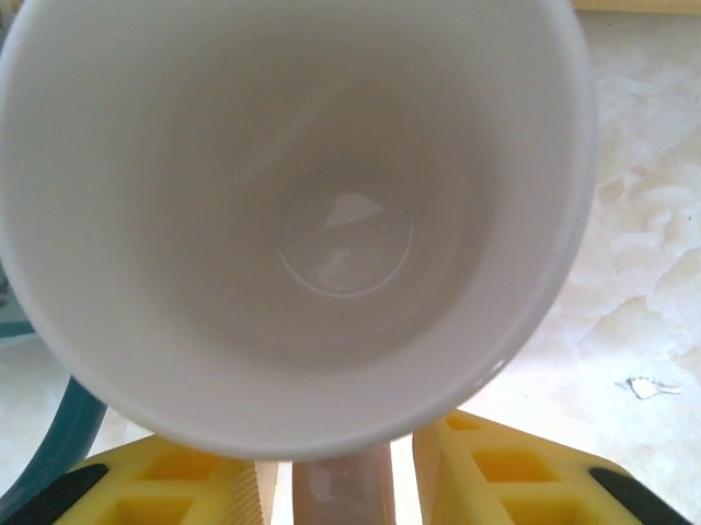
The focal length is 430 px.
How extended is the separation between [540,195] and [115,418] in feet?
0.555

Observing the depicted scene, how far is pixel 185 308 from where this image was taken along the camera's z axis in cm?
8.1

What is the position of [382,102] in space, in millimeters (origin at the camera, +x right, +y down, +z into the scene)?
(9, -39, 101)

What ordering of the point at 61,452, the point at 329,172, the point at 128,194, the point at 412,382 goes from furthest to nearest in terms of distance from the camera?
the point at 329,172
the point at 61,452
the point at 128,194
the point at 412,382

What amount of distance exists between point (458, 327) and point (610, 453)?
12.2 centimetres

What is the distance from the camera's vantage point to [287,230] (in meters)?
0.143

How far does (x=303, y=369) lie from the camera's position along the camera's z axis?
0.235 feet

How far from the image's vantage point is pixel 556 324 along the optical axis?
0.147 meters

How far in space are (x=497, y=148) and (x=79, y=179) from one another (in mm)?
69

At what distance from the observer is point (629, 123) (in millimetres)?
147

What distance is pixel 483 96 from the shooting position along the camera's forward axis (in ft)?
0.232

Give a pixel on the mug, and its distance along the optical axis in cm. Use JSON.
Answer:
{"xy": [329, 219], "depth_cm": 14.3}

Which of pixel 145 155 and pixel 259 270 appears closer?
pixel 145 155

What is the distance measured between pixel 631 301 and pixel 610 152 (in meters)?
0.051

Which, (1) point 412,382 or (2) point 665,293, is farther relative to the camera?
(2) point 665,293

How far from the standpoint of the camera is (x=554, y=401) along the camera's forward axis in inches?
5.73

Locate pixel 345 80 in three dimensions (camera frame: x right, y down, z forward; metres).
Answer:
(0.001, -0.042, 0.097)

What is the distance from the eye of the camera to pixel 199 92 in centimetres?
8.7
